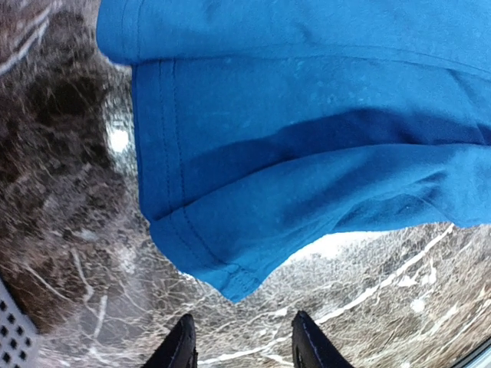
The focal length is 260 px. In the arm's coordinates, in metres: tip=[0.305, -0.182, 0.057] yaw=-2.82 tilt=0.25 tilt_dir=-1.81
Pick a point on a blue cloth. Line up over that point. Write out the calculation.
Blue cloth: at (297, 122)
Where the gripper would land: (235, 280)
Gap right in the picture ≈ 0.031 m
Gap up in the picture ≈ 0.075 m
Picture right, in the arm's axes = (cos(yaw), sin(yaw)) = (cos(-2.82), sin(-2.82)) = (-0.949, -0.316)
Picture up, in the arm's axes = (-sin(yaw), cos(yaw)) = (0.316, -0.949)
Move = gap right * picture right + gap up * picture up = 0.031 * (-0.949, -0.316) + 0.075 * (0.316, -0.949) = (-0.006, -0.081) m
Goal = tip + move = (0.305, -0.182) + (-0.006, -0.081) = (0.299, -0.263) m
Distance to move = sqrt((-0.006)^2 + (-0.081)^2) = 0.081 m
Already lined up (within 0.02 m)? 0.081 >= 0.02, so no
